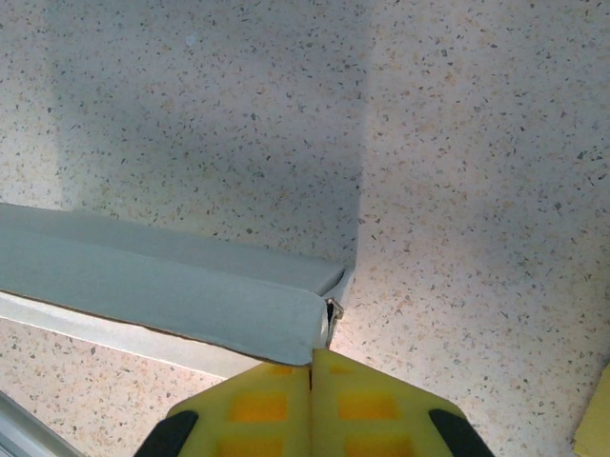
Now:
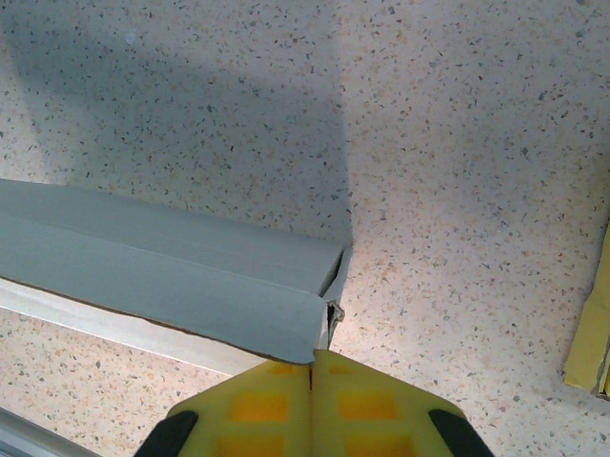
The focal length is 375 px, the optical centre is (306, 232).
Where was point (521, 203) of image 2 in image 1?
[548, 257]
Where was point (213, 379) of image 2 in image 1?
[206, 385]
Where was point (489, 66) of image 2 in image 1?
[532, 119]
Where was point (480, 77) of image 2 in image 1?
[522, 128]
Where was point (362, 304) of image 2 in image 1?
[373, 333]
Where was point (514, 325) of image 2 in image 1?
[526, 381]
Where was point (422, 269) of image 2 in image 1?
[439, 308]
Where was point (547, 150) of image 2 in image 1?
[580, 209]
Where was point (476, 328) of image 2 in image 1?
[485, 378]
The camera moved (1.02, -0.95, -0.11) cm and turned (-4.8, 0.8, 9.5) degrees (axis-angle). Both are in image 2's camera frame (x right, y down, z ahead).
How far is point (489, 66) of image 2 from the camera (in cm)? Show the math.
In image 1: (532, 119)
Lens distortion: small
With the camera's turn undone = (532, 119) rotated by (4.8, -0.8, -9.5) degrees = (508, 48)
Disparity in x = 508 - 489 = 19 px
Pixels from centre = 508 - 306 = 202 px
Depth = (focal length × move right - pixels from centre × move ahead) / disparity = (375 × 1.02 - 202 × (-0.11)) / 19 = (382.5 - (-22.22)) / 19 = 404.72 / 19 = 21.3 cm
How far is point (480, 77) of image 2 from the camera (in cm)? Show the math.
In image 1: (522, 128)
Lens distortion: small
With the camera's turn undone = (522, 128) rotated by (4.8, -0.8, -9.5) degrees = (499, 59)
Disparity in x = 499 - 480 = 19 px
Pixels from centre = 499 - 306 = 193 px
Depth = (focal length × move right - pixels from centre × move ahead) / disparity = (375 × 1.02 - 193 × (-0.11)) / 19 = (382.5 - (-21.23)) / 19 = 403.73 / 19 = 21.2 cm
